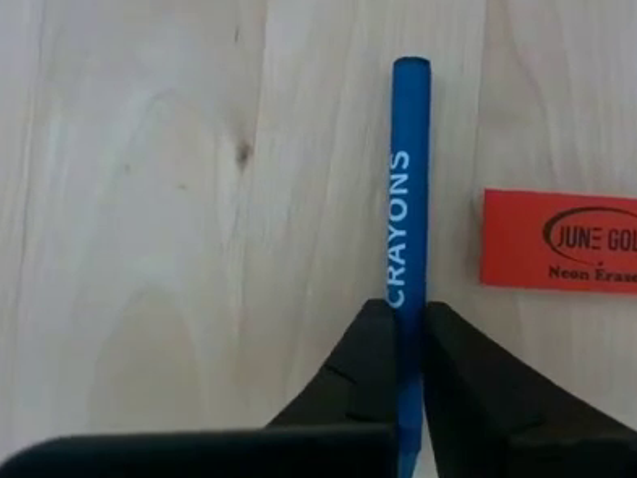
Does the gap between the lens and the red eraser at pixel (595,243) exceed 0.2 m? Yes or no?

No.

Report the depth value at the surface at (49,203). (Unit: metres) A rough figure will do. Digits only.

0.11

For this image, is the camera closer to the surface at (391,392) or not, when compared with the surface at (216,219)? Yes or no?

Yes.

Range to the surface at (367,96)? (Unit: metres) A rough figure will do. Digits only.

0.10

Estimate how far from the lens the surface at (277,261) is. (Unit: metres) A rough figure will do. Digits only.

0.10

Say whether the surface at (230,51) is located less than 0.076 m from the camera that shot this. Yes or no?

No.

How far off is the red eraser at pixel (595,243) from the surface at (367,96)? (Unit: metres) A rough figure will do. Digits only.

0.05

